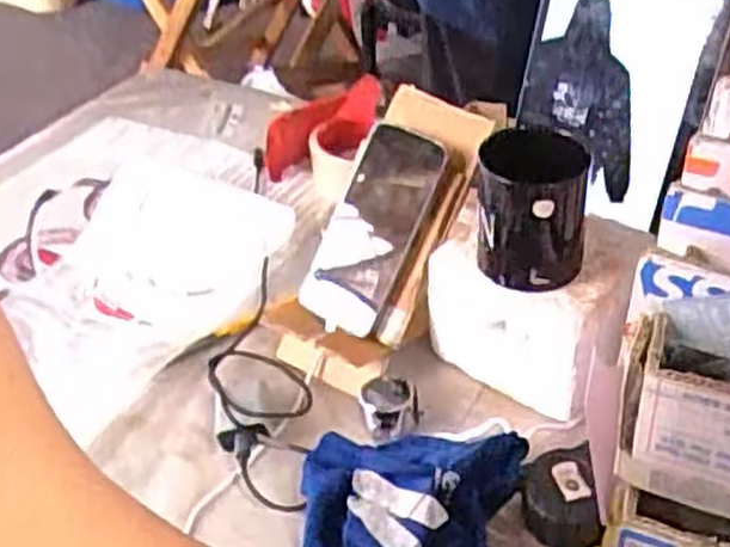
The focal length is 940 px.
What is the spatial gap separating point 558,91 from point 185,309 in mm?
385

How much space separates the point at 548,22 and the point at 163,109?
20.82 inches

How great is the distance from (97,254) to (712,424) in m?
0.766

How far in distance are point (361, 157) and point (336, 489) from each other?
0.306m

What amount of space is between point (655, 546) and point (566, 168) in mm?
334

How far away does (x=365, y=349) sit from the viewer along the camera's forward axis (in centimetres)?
77.9

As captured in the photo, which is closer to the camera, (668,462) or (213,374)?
(668,462)

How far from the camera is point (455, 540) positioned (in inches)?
24.21

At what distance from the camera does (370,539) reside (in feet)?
2.036

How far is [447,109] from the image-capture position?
776mm

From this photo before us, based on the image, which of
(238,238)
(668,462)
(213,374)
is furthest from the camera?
(238,238)

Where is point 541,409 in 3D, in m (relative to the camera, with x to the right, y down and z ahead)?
(0.146, 0.112, 0.758)

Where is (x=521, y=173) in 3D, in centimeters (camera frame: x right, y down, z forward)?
(11.2, -7.1, 65.9)

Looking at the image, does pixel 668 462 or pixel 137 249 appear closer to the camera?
pixel 668 462

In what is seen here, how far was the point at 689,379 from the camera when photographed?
33.5cm

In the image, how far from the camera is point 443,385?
2.641 ft

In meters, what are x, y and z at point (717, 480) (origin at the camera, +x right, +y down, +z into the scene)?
(0.142, 0.084, 0.360)

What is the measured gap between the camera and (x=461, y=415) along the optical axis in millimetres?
787

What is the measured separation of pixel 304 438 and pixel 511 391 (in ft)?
0.569

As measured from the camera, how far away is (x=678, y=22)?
2.704ft

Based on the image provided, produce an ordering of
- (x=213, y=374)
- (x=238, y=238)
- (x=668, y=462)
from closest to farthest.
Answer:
(x=668, y=462) < (x=213, y=374) < (x=238, y=238)

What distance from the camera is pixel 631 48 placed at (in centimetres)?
87.9
